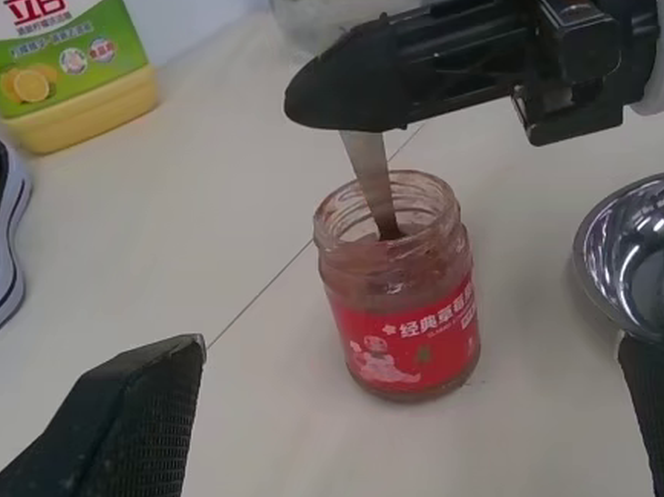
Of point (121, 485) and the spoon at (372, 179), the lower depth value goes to point (121, 485).
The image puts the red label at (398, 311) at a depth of 20.8 cm.
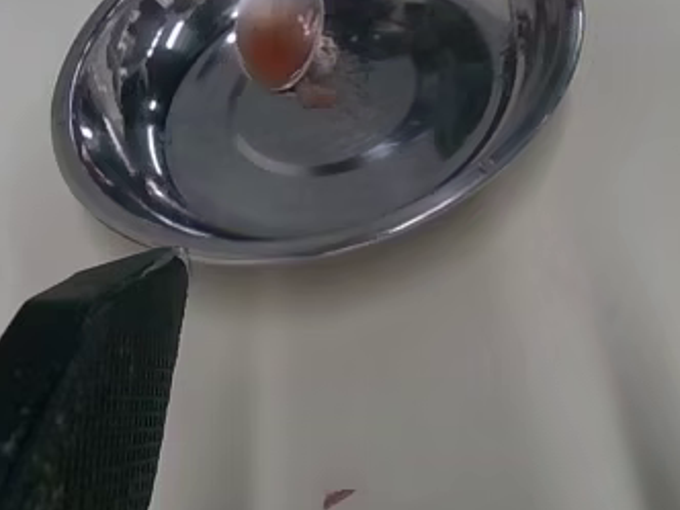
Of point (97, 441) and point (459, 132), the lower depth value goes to point (97, 441).
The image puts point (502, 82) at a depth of 20.3 cm.
